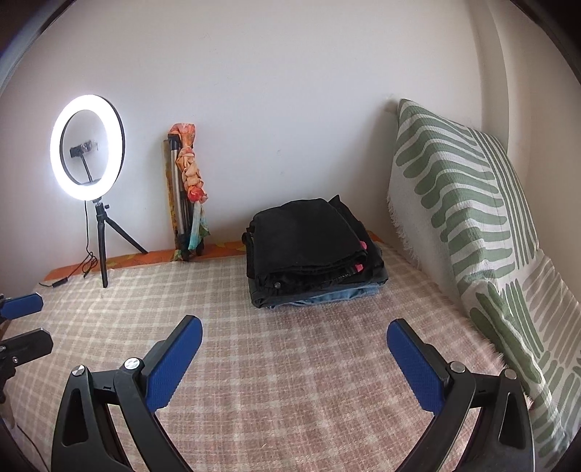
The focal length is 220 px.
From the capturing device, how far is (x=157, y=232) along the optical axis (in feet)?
1.74

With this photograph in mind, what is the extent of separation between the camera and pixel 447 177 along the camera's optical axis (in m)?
0.39

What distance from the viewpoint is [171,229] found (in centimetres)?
53.7

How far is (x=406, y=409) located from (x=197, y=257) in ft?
1.72

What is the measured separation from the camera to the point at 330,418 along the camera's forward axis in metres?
0.20

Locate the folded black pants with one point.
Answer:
(305, 238)

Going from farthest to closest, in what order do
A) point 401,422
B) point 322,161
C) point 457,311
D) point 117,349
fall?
point 322,161 → point 457,311 → point 117,349 → point 401,422

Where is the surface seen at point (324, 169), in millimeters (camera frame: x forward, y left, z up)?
(553, -83, 216)

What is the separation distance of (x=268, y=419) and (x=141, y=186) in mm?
564

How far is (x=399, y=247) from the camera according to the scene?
0.55 metres

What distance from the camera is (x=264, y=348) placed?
298mm

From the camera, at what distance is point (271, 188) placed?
0.55m

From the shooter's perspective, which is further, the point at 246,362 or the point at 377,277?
the point at 377,277

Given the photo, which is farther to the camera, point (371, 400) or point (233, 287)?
point (233, 287)

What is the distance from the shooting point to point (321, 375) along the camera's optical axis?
0.26 meters

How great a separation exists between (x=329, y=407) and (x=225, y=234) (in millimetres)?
483

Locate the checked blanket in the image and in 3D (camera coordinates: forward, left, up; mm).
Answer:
(291, 363), at (276, 2, -149)

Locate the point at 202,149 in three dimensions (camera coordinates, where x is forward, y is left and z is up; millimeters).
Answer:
(456, 212, 244)

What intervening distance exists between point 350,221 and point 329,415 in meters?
0.35
